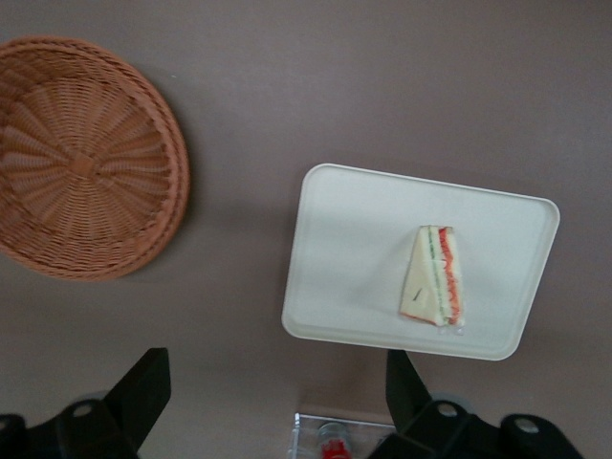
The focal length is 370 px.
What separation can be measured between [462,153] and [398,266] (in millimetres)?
184

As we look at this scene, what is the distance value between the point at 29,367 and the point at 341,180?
560mm

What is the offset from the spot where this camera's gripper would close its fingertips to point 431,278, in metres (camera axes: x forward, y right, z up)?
(0.333, 0.177, -0.007)

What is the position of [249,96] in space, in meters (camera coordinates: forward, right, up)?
(0.487, -0.078, 0.182)

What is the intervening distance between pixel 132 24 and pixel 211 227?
27.4cm

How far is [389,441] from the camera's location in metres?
0.084

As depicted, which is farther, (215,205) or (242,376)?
(242,376)

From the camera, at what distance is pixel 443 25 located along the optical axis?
0.475 metres

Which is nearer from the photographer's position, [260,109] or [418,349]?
[260,109]

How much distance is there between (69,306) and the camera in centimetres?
55.1

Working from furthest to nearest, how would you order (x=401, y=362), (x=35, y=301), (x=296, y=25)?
(x=35, y=301) > (x=296, y=25) > (x=401, y=362)

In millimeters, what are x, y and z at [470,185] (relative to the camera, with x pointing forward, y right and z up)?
(529, 232, 70)

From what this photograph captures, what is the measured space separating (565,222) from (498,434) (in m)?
0.564

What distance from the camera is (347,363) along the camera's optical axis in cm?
59.4

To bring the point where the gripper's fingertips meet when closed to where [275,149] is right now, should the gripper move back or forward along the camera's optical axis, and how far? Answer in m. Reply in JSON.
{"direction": "forward", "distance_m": 0.343}

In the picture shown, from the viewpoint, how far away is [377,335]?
0.582 metres

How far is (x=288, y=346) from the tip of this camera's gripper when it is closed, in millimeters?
437

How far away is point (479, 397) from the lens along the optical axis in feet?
2.032

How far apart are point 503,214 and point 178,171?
45.5 cm

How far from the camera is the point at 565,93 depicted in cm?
50.2

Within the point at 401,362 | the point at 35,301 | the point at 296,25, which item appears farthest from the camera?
the point at 35,301

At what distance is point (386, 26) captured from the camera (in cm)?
47.3

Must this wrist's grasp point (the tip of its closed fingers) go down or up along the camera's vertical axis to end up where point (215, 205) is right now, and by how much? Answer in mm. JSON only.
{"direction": "up", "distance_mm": 94}

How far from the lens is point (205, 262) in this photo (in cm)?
54.2

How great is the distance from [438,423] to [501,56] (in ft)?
1.743

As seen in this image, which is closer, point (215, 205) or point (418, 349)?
point (215, 205)

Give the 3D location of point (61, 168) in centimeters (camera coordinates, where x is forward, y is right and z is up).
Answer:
(48.8, -32.7, 8.7)
